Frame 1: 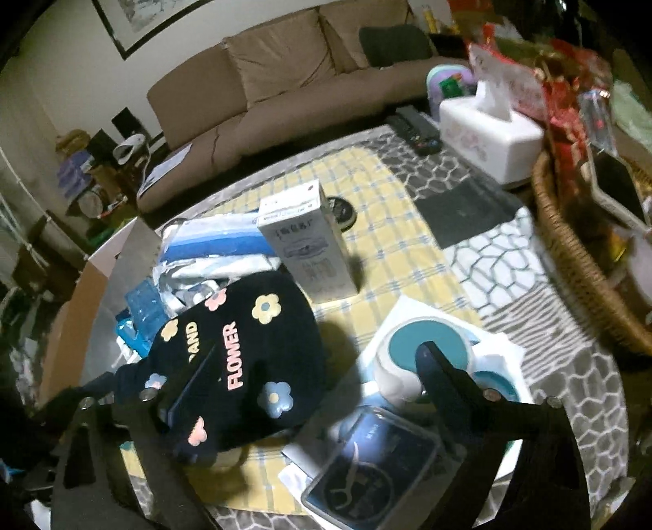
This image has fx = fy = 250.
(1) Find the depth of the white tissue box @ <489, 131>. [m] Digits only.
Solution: 0.240
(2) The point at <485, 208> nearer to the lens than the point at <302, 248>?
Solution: No.
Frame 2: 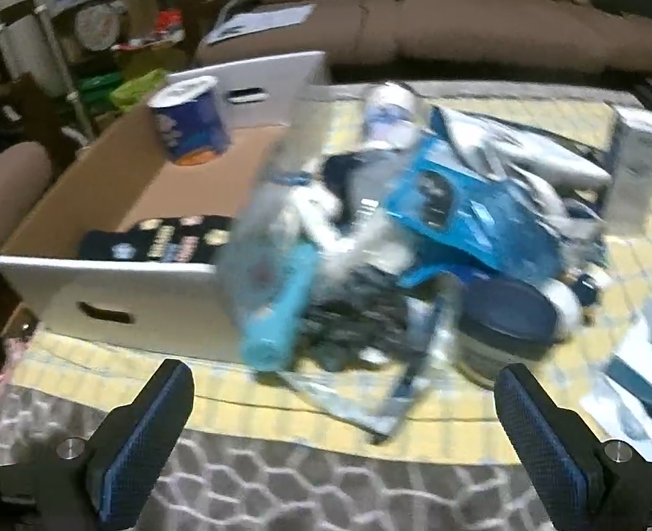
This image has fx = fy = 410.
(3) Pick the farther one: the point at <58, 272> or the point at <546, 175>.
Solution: point at <546, 175>
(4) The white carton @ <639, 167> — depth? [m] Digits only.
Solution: 0.290
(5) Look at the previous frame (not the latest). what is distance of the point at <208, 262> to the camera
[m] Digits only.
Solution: 0.266
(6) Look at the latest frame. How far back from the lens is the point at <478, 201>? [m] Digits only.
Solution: 0.298
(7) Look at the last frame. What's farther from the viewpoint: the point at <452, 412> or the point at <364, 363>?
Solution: point at <364, 363>
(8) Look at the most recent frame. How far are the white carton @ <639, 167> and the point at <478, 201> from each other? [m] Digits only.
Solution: 0.174
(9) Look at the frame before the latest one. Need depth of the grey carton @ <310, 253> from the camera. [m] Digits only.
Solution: 0.219
